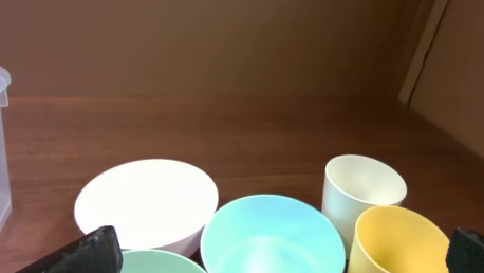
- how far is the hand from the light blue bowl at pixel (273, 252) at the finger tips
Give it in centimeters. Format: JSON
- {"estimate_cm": 26}
